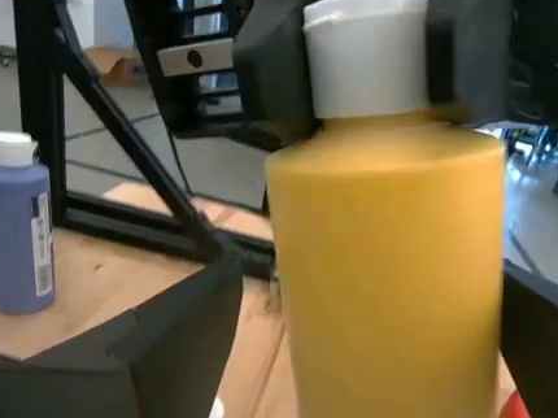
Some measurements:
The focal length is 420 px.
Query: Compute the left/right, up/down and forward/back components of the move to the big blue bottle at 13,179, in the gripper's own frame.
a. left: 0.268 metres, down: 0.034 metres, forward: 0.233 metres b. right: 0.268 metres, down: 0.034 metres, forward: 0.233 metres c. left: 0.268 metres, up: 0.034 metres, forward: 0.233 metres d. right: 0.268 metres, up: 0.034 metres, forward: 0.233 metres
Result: a
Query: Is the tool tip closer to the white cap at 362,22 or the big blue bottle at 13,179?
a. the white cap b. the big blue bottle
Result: a
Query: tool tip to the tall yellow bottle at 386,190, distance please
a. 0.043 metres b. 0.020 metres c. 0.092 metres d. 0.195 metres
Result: a
